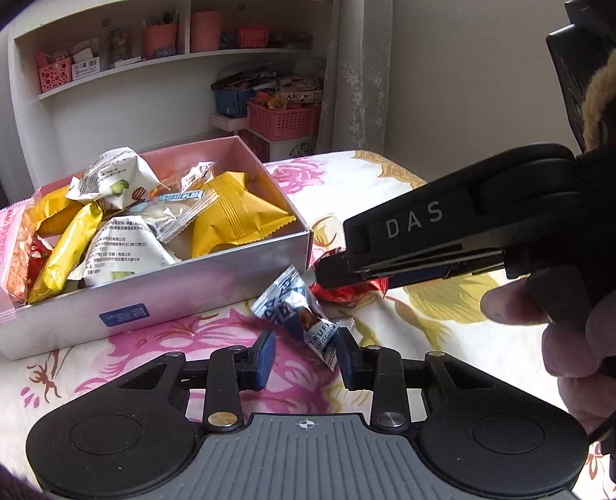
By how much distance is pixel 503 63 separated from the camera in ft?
1.505

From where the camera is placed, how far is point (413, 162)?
842mm

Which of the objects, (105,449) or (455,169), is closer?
(105,449)

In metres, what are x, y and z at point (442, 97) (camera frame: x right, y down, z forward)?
(0.382, -0.482, 0.650)

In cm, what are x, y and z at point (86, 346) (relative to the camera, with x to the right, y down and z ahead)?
(-14.7, 5.3, 14.3)

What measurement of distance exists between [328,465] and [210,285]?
0.134 m

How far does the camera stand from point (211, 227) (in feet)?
0.580

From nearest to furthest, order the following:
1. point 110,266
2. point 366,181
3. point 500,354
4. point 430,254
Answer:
point 430,254 < point 110,266 < point 500,354 < point 366,181

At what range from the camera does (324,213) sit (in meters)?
0.270

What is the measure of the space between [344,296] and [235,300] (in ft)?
0.236

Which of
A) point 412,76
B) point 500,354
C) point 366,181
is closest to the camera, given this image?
point 500,354

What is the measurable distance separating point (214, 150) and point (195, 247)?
16.6 cm

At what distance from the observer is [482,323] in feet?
0.623

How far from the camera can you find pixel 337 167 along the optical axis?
35.2 centimetres

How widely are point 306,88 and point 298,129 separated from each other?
138mm

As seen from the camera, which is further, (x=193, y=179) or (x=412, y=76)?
(x=412, y=76)

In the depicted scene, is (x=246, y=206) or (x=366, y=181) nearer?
(x=246, y=206)

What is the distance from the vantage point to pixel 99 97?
0.654 metres

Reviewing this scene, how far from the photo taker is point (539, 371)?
156 millimetres

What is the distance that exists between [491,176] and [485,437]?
0.198ft

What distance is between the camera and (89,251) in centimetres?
13.5

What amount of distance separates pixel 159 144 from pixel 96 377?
1.071 m

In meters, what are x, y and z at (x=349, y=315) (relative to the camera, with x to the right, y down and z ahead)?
(0.027, 0.033, 0.187)
